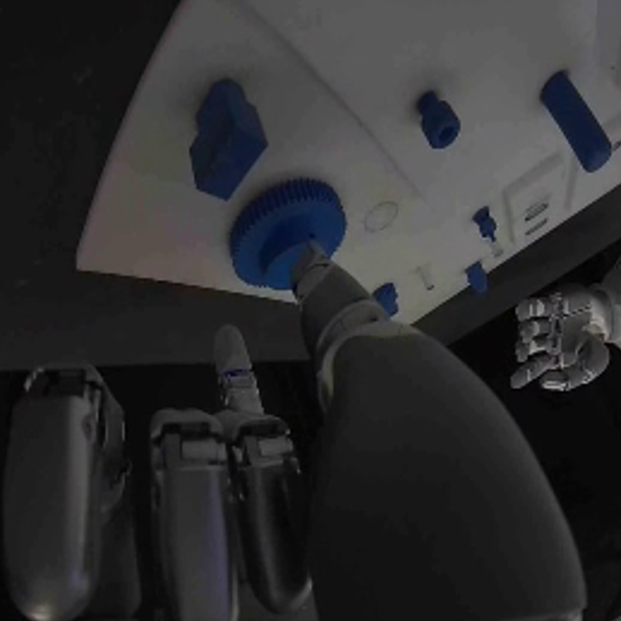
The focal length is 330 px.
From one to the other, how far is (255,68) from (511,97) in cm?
10.7

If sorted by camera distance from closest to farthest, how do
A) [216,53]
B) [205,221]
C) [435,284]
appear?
[216,53], [205,221], [435,284]

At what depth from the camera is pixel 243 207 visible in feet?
0.475

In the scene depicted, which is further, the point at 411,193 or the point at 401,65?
the point at 411,193

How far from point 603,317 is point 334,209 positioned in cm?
42.3

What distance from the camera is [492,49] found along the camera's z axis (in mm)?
96

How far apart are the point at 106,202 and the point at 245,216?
58 mm

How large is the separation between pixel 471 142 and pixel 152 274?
163 millimetres

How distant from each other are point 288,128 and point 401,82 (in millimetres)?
43

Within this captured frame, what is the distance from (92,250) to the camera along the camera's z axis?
12.2cm

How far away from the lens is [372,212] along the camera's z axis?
18.5 cm

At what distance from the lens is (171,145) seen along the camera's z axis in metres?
0.104

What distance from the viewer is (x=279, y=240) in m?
0.146

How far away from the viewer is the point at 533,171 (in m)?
0.187

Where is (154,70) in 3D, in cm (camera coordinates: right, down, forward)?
(-4.5, -5.8, 8.2)

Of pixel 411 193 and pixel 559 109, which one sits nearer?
pixel 559 109

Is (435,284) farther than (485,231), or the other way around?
(435,284)

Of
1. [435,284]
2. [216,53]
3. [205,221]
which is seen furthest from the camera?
[435,284]

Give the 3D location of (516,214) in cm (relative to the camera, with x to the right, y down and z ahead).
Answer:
(16.9, -6.9, 23.5)

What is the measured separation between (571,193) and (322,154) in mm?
256

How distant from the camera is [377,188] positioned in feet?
0.553

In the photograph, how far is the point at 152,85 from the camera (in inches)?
3.33

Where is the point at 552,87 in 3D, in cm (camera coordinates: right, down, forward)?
(10.5, -8.4, 11.0)
